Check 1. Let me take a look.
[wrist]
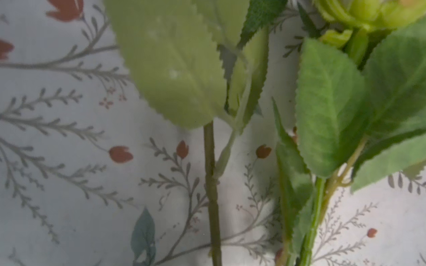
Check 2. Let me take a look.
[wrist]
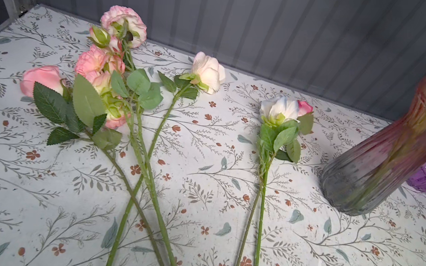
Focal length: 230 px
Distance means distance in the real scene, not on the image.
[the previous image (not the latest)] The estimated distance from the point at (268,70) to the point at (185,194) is 2.9 inches.
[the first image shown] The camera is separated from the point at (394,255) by 5.1 inches.
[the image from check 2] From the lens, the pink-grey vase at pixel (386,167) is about 12.7 inches away.
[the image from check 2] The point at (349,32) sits 22.0 inches from the camera.
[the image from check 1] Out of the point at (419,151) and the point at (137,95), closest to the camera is the point at (419,151).
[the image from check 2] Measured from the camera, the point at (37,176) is 11.3 inches away.
